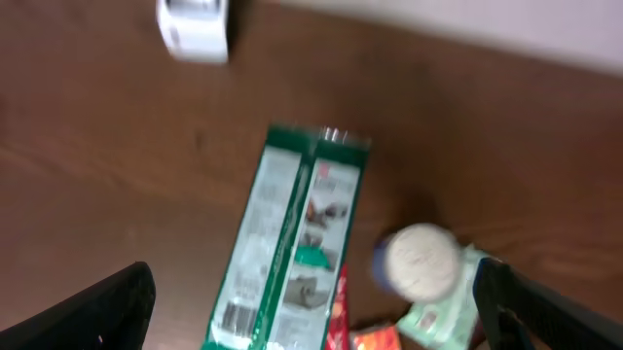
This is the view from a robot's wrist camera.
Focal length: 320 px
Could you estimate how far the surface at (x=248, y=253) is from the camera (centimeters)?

roughly 38.1 cm

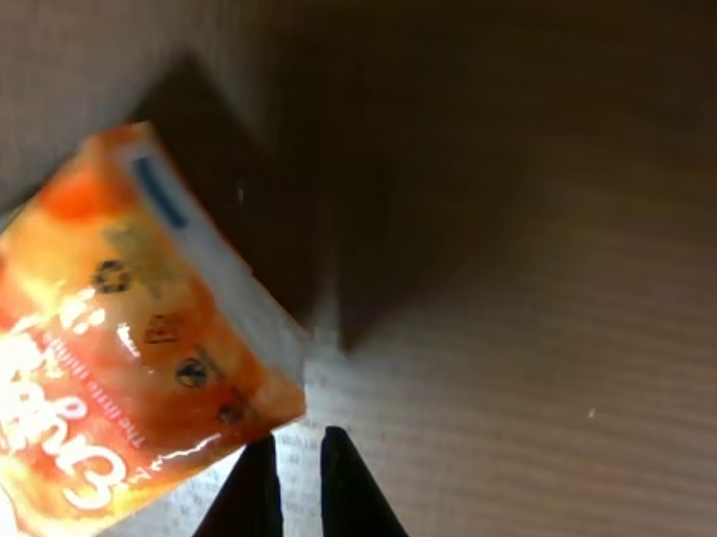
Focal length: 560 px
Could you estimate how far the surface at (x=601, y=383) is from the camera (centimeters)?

roughly 11.7 cm

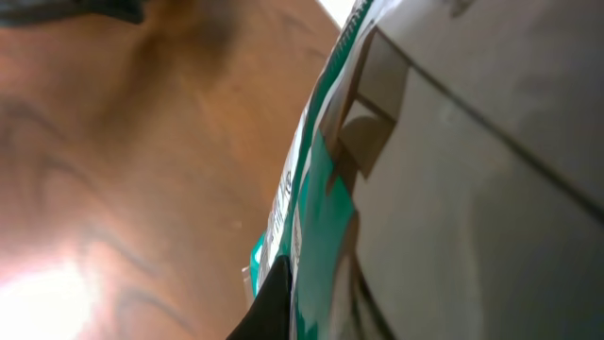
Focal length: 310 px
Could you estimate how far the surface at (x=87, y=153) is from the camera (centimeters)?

roughly 42.7 cm

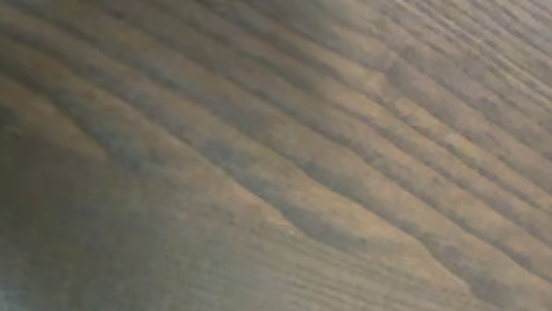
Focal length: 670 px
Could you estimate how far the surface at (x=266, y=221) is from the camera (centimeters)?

roughly 24.4 cm

